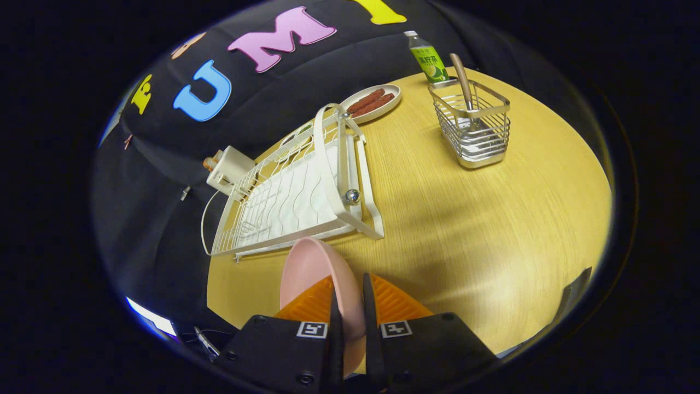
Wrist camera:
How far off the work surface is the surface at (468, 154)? roughly 0.023 m
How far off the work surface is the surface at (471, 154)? roughly 0.023 m
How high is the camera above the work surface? roughly 0.206 m
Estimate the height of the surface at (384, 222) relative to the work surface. roughly 0.000 m
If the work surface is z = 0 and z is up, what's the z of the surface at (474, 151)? roughly 0.025 m
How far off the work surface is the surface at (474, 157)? roughly 0.020 m
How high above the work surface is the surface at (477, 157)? roughly 0.019 m
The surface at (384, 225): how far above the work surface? roughly 0.000 m
